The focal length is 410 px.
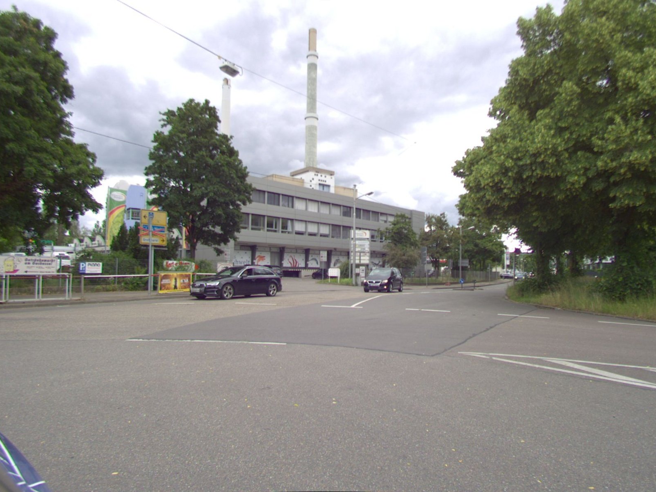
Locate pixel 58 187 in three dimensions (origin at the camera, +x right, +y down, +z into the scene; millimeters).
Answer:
(-12633, -2655, 19148)

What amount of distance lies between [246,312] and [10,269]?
11719 millimetres

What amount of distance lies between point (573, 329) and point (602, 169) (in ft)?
26.5

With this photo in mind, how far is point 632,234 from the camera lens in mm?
16698

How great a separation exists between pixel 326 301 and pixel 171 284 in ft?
23.2

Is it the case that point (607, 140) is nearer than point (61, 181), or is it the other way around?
point (607, 140)

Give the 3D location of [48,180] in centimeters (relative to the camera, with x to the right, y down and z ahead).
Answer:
(-1142, -260, 1671)

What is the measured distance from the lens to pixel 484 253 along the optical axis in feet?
246

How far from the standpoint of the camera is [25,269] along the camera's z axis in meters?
17.4

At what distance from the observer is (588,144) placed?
1563 centimetres

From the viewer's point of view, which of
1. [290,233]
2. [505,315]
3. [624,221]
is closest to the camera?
[505,315]

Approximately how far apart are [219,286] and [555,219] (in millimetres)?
19665

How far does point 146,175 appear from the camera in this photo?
79.0ft

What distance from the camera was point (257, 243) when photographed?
5177 cm

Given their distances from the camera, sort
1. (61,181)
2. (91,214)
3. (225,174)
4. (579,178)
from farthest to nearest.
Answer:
(225,174)
(91,214)
(61,181)
(579,178)

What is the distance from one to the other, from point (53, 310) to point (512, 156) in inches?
676

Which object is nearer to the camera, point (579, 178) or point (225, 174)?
point (579, 178)

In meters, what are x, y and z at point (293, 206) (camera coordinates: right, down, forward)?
(-4.84, -5.36, 56.71)

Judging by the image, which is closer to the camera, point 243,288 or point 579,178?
point 579,178

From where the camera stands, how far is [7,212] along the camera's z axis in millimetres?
18075

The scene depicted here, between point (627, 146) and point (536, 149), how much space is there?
8.83 feet

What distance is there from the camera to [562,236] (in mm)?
24495

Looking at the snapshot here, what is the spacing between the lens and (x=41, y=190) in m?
20.1
